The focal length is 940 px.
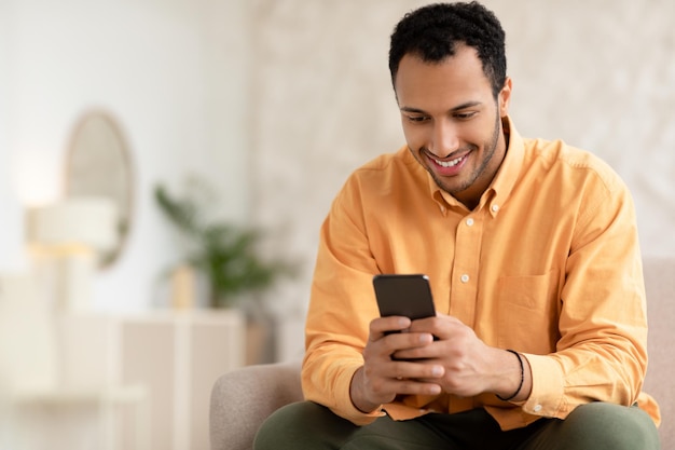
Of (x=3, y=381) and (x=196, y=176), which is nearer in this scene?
(x=3, y=381)

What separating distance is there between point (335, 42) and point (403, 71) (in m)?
3.97

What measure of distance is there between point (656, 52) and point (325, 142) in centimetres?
198

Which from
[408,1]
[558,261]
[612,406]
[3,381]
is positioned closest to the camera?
[612,406]

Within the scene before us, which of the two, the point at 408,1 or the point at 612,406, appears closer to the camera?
the point at 612,406

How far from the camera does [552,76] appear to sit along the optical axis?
4.81 meters

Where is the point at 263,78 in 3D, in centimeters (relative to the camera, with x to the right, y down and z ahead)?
(-47, -92, 593)

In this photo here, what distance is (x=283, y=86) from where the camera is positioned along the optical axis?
584 centimetres

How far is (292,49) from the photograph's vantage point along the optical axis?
5.80 metres

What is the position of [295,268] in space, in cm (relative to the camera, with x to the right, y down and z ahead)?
(-25, 26, 575)

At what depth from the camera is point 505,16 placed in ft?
16.3

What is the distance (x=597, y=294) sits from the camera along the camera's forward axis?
1674 mm

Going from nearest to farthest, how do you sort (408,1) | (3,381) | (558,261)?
(558,261)
(3,381)
(408,1)

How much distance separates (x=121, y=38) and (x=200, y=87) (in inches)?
31.7

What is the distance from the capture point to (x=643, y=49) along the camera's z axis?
14.9 feet

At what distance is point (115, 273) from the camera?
515 centimetres

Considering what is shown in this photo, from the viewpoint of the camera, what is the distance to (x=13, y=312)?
431cm

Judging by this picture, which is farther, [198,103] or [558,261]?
[198,103]

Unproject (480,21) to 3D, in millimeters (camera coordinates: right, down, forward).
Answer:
(269, -384, 1773)

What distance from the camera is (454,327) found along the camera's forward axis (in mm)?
1496

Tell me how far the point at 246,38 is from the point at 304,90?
0.63 metres

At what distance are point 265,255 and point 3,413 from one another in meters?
2.04

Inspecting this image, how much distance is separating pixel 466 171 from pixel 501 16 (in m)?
3.40
